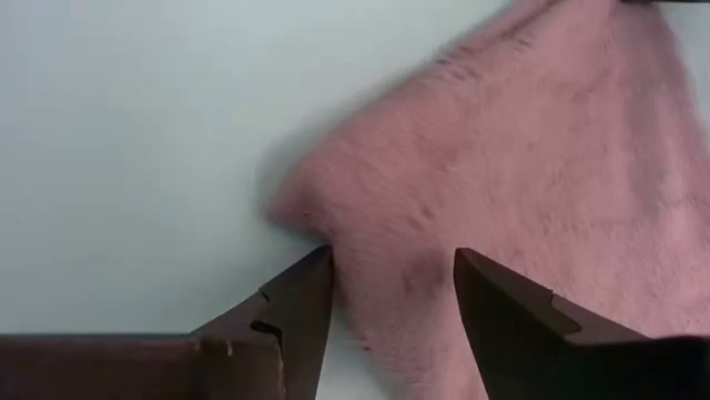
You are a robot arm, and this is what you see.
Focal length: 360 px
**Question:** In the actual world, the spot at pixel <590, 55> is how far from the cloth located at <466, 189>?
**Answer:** Approx. 93 mm.

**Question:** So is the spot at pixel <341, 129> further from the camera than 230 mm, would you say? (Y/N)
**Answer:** N.

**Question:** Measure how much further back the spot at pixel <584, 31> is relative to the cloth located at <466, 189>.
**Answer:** Approx. 24 mm.

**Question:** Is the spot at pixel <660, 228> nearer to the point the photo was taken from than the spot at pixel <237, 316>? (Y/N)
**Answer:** N.

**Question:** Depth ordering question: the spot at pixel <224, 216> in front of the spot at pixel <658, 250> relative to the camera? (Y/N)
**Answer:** Y.

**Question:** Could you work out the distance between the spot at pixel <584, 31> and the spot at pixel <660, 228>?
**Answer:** Approx. 104 mm.

